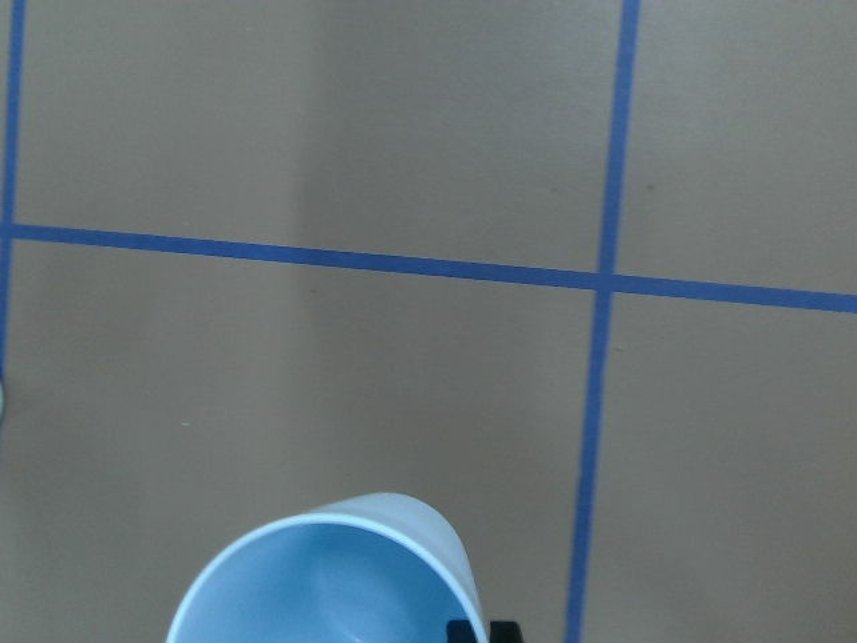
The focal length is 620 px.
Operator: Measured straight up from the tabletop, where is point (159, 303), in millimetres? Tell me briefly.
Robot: It's 0 mm up.
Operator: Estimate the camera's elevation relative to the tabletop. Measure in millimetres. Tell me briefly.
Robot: It's 368 mm up.
